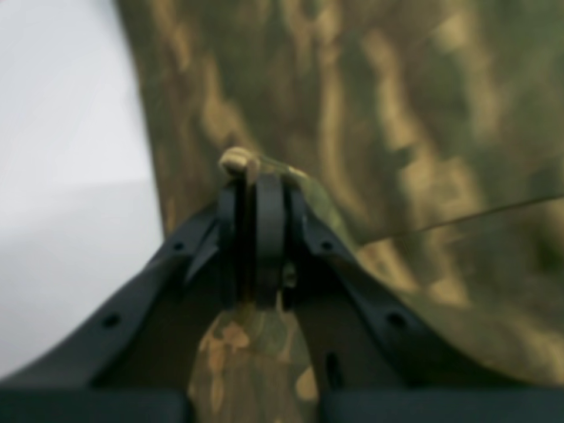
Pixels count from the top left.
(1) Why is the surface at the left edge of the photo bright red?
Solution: It isn't red; it's whitish
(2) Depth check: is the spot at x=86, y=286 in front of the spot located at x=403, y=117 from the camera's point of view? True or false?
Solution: False
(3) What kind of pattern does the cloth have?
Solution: A camouflage-like pattern
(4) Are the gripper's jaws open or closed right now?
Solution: Closed, pinching some fabric
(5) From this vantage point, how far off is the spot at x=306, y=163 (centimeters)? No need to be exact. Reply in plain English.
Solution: The spot at x=306, y=163 is at a depth of 16 cm.
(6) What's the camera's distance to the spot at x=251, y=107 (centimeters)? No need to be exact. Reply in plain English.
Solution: Looking through the camera, the spot at x=251, y=107 is about 16 cm away.
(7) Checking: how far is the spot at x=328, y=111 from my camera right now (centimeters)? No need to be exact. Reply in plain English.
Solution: The camera is separated from the spot at x=328, y=111 by 16 cm.
